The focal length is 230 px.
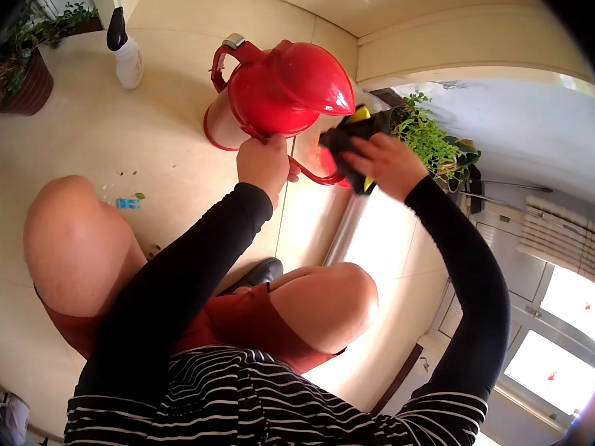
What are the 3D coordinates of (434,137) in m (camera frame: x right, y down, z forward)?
(0.420, -0.262, 0.572)

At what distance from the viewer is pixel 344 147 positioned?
368 mm

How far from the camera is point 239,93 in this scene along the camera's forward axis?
0.279 meters

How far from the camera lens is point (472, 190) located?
4.159 ft

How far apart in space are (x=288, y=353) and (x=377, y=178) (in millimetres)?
324

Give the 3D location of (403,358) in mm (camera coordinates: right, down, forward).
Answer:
(912, 1115, 1511)

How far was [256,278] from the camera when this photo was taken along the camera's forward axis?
2.169 ft

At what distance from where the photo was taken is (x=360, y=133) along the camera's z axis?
0.361 m

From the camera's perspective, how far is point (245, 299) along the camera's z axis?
1.352ft

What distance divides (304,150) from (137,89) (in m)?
0.520

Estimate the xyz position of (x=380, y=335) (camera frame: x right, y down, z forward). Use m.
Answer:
(0.499, 0.658, 1.170)

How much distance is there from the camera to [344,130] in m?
0.371

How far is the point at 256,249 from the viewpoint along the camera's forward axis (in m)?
0.688

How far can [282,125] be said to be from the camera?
1.042 ft

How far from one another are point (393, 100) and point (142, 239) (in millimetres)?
997

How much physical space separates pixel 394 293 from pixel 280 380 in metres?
1.031

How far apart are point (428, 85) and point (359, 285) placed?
2.244 feet

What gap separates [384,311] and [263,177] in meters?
1.135
